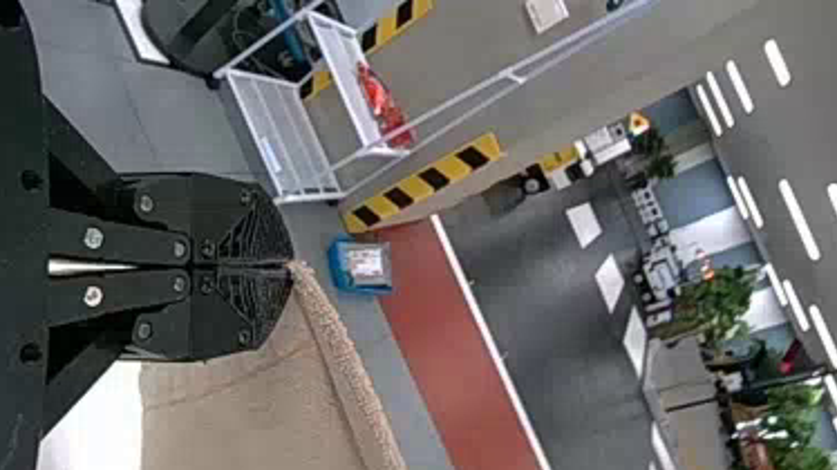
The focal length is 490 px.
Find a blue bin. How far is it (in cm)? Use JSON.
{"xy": [339, 267], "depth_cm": 198.6}
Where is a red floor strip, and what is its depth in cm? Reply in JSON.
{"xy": [462, 379], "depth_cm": 257.3}
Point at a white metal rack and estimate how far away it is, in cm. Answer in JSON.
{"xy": [283, 135], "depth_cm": 197.5}
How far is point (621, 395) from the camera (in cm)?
506.3
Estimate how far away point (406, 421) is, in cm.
203.4
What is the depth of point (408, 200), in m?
2.062
